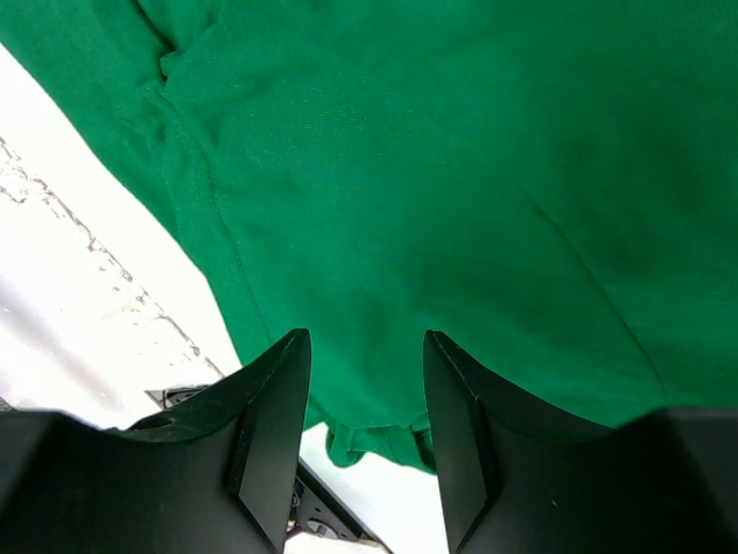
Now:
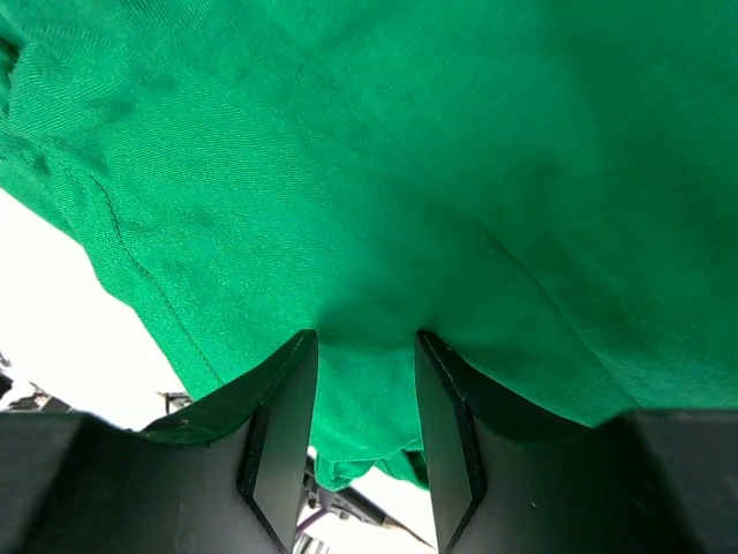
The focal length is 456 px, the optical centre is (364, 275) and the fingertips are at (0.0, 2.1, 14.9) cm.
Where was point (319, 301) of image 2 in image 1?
[372, 266]
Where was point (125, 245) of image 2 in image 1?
[217, 205]
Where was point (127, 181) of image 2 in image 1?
[233, 151]
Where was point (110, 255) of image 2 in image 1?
[199, 214]
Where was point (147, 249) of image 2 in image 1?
[234, 210]
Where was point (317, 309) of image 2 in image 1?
[367, 274]
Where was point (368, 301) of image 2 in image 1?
[416, 265]
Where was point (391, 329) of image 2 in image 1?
[431, 291]
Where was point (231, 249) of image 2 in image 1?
[306, 216]
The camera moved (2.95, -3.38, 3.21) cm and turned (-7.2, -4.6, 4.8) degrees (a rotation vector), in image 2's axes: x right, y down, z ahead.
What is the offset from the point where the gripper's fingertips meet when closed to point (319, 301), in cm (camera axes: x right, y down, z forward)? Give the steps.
Same point in image 1: (372, 266)
Lens distortion: small
Corrected for the turn = (372, 266) rotated by (7.2, 4.6, -4.8) degrees = (406, 206)
Parallax in y = 206 − 301 = -95 px
Pixels from centre = 206 − 275 = -69 px
Depth = (focal length × move down − pixels from centre × move ahead) / parallax = (456 × (-3.38) − (-69) × 3.21) / (-95) = (-1541.28 − (-221.49)) / (-95) = -1319.79 / (-95) = 13.9 cm
Right of the camera = (x − centre x) × depth / focal length = (319 − 364) × 13.9 / 456 = -1.4 cm
Down from the camera = (y − centre y) × depth / focal length = (301 − 275) × 13.9 / 456 = 0.8 cm
From the fingertips = (right, down, depth) − fingertips = (-1.4, 0.8, 13.9) − (0.0, 2.1, 14.9) = (-1.4, -1.3, -1.0) cm
Between the fingers? maybe
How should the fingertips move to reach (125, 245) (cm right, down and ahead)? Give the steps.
Same point in image 1: (217, 205)
Lens distortion: small
Corrected for the turn = (217, 205) rotated by (7.2, 4.6, -4.8) degrees = (246, 158)
Parallax in x = 246 − 125 = 121 px
Pixels from centre = 246 − 364 = -118 px
Depth = (focal length × move right − pixels from centre × move ahead) / parallax = (456 × 2.95 − (-118) × 3.21) / 121 = (1345.2 − (-378.78)) / 121 = 1723.98 / 121 = 14.2 cm
Right of the camera = (x − centre x) × depth / focal length = (125 − 364) × 14.2 / 456 = -7.4 cm
Down from the camera = (y − centre y) × depth / focal length = (245 − 275) × 14.2 / 456 = -0.9 cm
From the fingertips = (right, down, depth) − fingertips = (-7.4, -0.9, 14.2) − (0.0, 2.1, 14.9) = (-7.4, -3.0, -0.7) cm
Between the fingers? no
